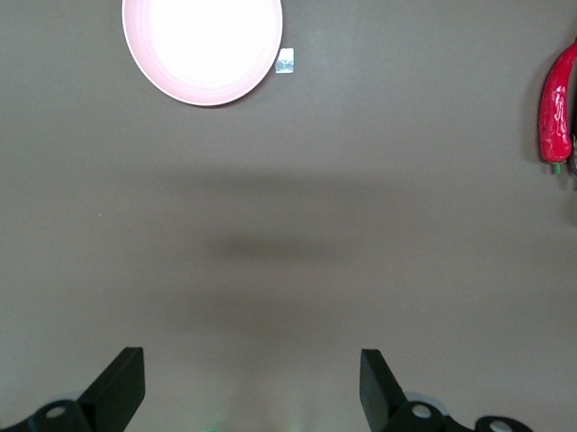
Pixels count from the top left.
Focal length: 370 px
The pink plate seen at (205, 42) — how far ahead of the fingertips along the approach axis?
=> ~0.329 metres.
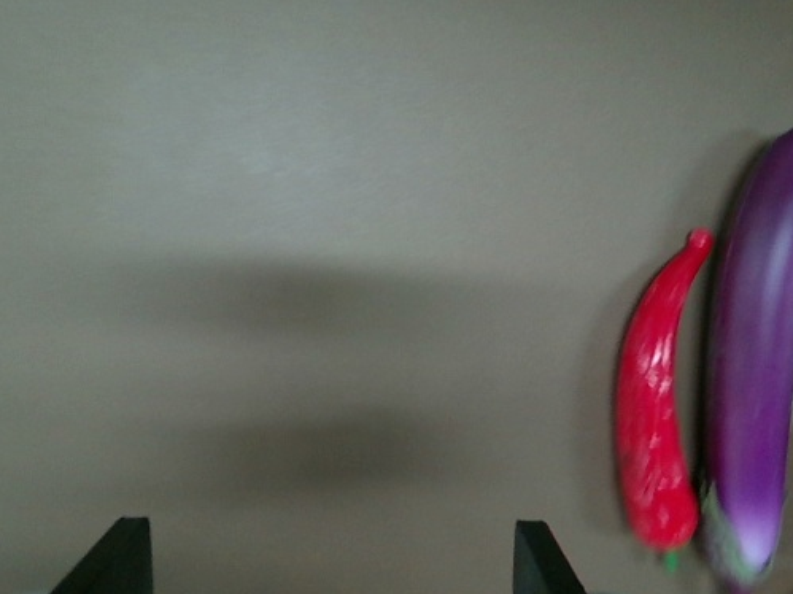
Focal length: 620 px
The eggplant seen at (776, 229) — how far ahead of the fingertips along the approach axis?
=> ~0.122 metres.
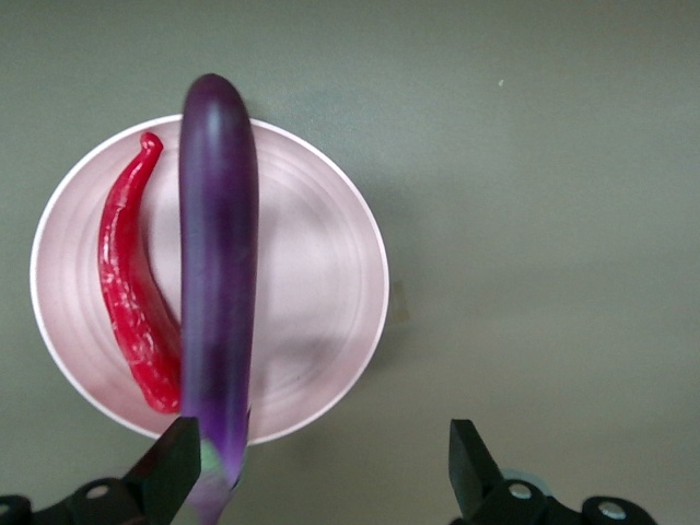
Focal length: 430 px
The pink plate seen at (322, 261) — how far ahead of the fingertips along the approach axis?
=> ~0.104 metres.
